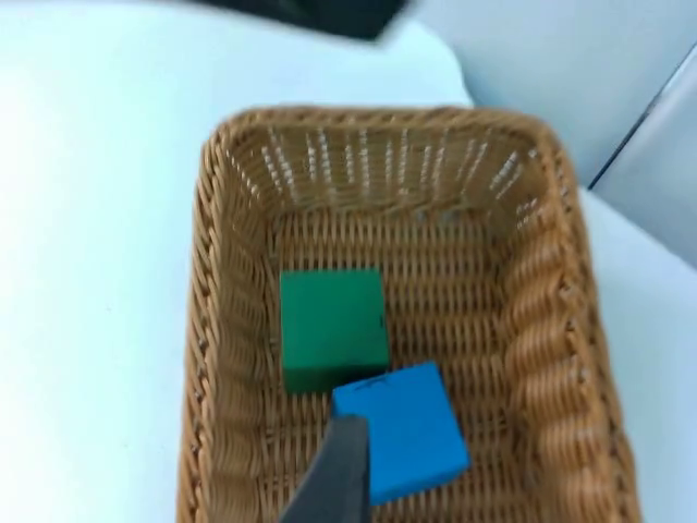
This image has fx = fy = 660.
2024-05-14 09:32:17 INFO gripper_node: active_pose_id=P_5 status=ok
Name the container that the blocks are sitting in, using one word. Basket
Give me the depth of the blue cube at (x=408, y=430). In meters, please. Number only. 0.296
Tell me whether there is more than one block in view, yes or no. Yes, more than one.
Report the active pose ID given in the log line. The active pose ID is P_5.
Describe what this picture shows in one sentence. A woven brown basket on a white surface holds a green block and a blue block, with dark gripper parts visible at the edges of the view.
